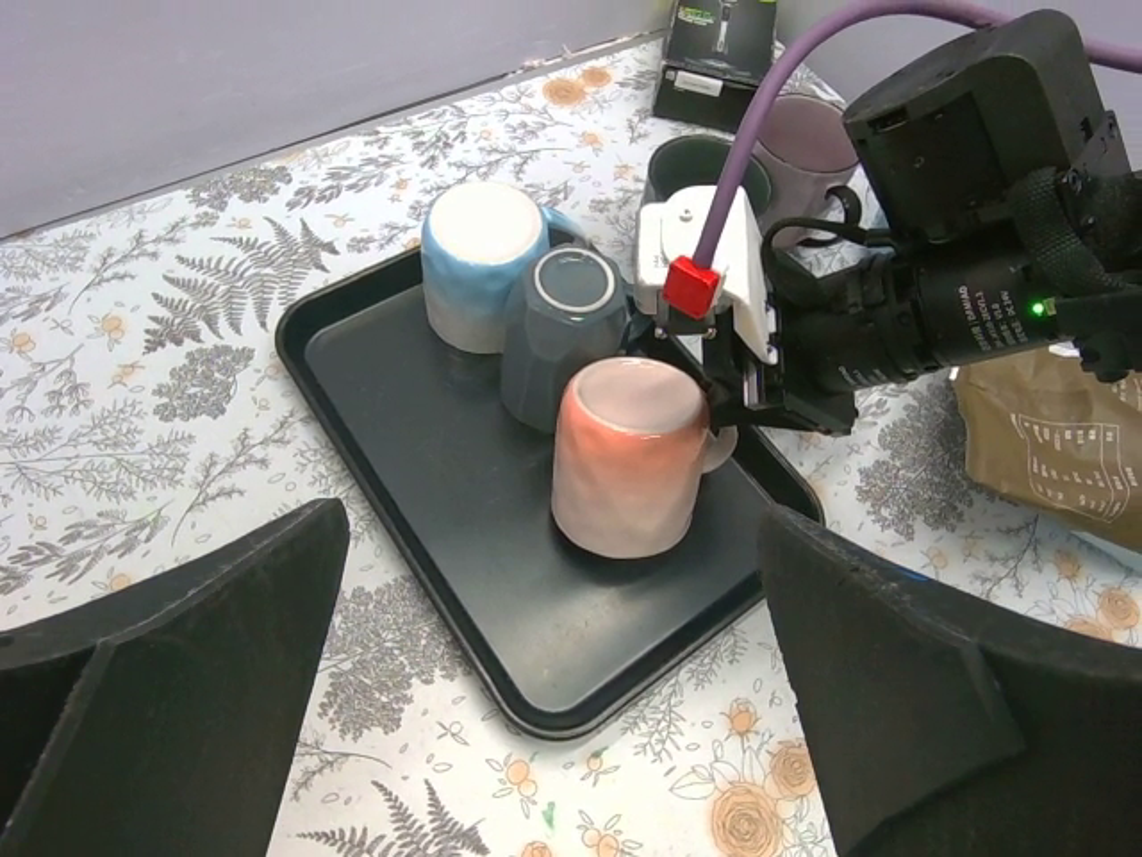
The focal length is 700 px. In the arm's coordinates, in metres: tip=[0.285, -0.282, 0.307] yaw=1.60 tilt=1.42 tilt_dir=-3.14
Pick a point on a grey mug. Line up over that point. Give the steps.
Grey mug: at (557, 331)
Spot straight below the gripper: (491, 724)
Gap right in the picture ≈ 0.024 m
Gap up in the picture ≈ 0.193 m
Picture right, in the arm's axes = (cos(yaw), sin(yaw)) = (cos(1.60), sin(1.60)) = (-0.029, 1.000)
Picture up, in the arm's axes = (-sin(yaw), cos(yaw)) = (-1.000, -0.029)
Move = gap right × picture right + gap up × picture up = 0.024 × (-0.029, 1.000) + 0.193 × (-1.000, -0.029) = (-0.194, 0.018) m
Goal = tip + move = (0.285, -0.282) + (-0.194, 0.018) = (0.091, -0.264) m
Distance to move = √((-0.194)² + 0.018²) = 0.195 m
Lined up before moving (within 0.02 m)? 0.195 ≥ 0.02, so no
